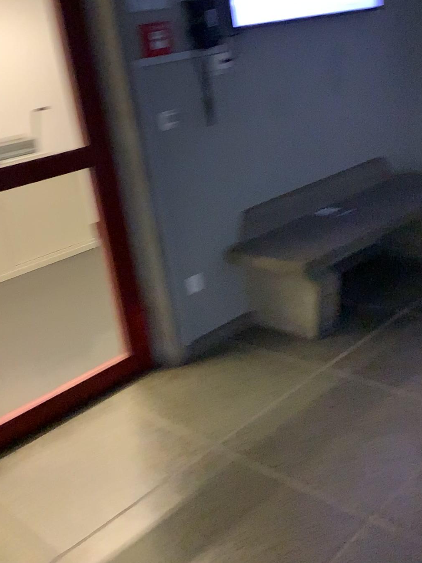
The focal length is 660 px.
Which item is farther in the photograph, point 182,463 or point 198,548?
point 182,463

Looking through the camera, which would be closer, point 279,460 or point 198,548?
point 198,548

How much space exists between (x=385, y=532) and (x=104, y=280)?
162 cm

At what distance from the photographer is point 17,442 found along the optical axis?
107 inches

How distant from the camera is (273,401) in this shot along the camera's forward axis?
276cm

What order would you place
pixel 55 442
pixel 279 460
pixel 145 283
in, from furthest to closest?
pixel 145 283, pixel 55 442, pixel 279 460

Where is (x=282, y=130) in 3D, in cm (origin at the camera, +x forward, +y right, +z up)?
(358, 39, 83)

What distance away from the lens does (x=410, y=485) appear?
2.16 meters

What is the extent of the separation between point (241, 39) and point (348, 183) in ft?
3.70

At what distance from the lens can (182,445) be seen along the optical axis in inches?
101

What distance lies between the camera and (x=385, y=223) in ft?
11.1

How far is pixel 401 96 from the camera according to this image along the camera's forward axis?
4.27 m

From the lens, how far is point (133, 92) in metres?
2.85

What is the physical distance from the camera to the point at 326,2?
11.5 feet

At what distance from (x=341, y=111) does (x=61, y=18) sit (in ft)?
6.24

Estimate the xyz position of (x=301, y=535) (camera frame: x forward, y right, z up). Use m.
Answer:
(2.02, 0.27, -0.76)

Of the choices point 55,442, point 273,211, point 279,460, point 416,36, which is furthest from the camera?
point 416,36

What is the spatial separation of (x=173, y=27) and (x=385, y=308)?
1.74m

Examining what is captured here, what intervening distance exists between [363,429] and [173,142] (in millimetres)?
1515

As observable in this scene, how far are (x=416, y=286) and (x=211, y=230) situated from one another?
1.20m

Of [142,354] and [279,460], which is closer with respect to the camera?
[279,460]

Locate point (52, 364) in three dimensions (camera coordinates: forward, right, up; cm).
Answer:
(348, -83, -43)

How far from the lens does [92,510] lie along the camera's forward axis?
2.26m
